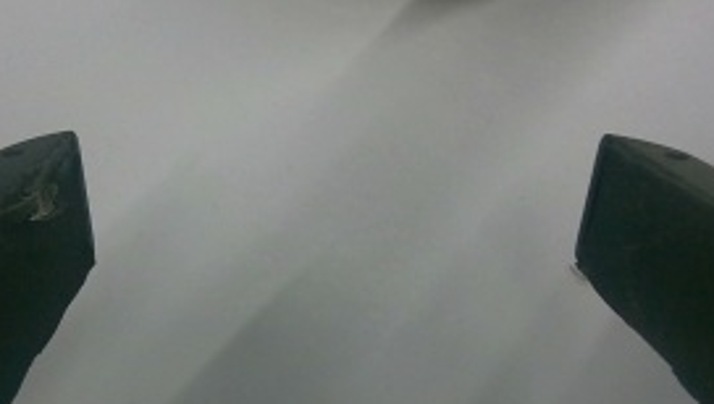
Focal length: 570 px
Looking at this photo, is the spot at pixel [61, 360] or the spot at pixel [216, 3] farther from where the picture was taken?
the spot at pixel [216, 3]
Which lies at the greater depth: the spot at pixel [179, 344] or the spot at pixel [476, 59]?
the spot at pixel [476, 59]
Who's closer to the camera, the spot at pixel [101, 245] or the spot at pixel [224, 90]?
the spot at pixel [101, 245]
